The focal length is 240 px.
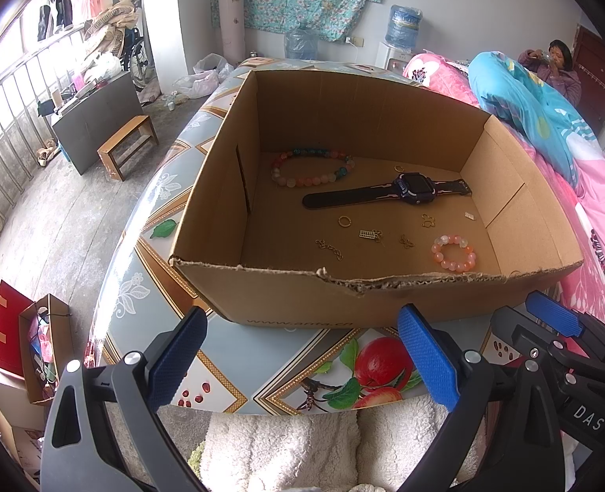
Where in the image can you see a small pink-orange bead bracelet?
[454,251]

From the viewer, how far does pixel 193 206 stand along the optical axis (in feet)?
0.348

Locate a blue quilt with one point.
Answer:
(538,108)

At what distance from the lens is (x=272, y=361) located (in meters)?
0.173

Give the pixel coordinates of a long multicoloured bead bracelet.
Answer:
(313, 168)

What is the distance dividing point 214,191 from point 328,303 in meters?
0.090

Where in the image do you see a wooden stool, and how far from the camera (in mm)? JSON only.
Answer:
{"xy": [128, 146], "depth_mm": 1011}

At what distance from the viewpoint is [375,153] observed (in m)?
0.292

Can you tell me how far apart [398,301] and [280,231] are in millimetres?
144

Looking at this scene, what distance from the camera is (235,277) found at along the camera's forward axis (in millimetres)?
93

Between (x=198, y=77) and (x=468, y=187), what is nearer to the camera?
(x=468, y=187)

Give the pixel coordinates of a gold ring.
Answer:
(344, 221)

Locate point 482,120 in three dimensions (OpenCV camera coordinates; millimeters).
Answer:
(236, -162, 219)

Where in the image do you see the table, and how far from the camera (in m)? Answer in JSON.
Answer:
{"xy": [143, 266], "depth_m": 0.203}

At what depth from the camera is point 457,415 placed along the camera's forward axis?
43mm

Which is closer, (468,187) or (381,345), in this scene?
(381,345)

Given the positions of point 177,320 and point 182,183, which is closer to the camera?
point 177,320

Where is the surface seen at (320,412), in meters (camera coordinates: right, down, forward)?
(0.014, 0.129, 0.155)

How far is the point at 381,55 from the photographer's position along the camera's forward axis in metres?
1.488

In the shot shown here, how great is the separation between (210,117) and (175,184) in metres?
0.160

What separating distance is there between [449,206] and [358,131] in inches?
5.86

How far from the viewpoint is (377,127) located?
258 millimetres

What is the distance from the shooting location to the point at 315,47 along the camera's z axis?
4.884 feet
